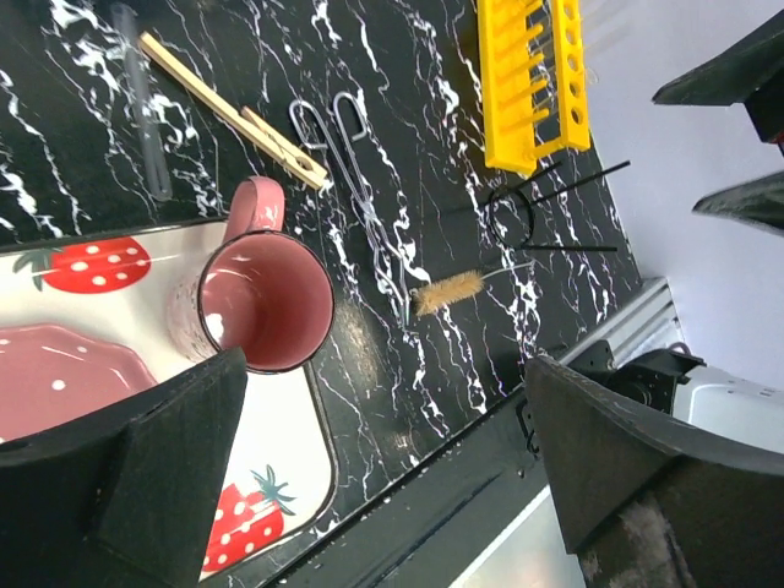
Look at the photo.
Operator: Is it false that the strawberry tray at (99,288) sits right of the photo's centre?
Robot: yes
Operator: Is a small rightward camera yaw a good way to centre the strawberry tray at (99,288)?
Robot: no
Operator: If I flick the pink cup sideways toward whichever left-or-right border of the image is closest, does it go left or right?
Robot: left
